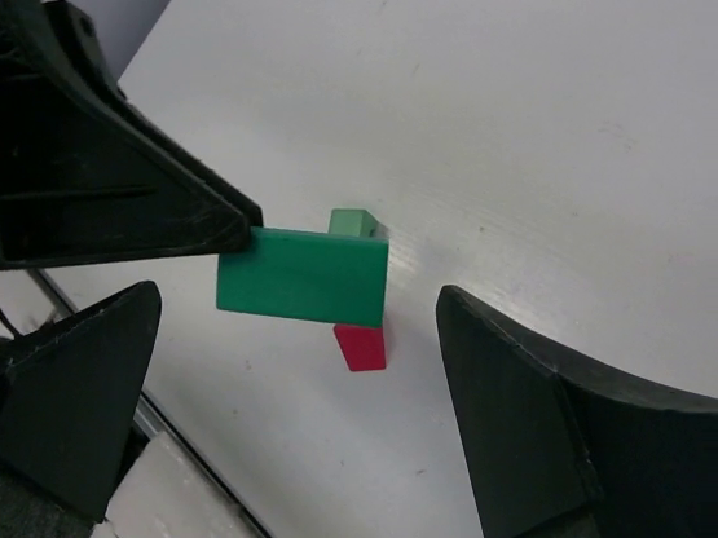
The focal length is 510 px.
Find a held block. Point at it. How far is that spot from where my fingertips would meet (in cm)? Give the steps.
Where the fingertips would meet: pixel (295, 296), depth: about 14.9 cm
Held block: pixel (304, 276), depth: about 17.9 cm
Forward = object depth - fingertip depth = 17.9 - 14.9 = 3.0 cm
Right of the fingertips: about 0.2 cm
Down from the fingertips: about -0.3 cm
Total distance = sqrt(forward^2 + right^2 + down^2) = sqrt(3.0^2 + 0.2^2 + (-0.3)^2) = 3.0 cm
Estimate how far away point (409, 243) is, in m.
0.403
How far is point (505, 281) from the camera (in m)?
0.361
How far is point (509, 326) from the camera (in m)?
0.107
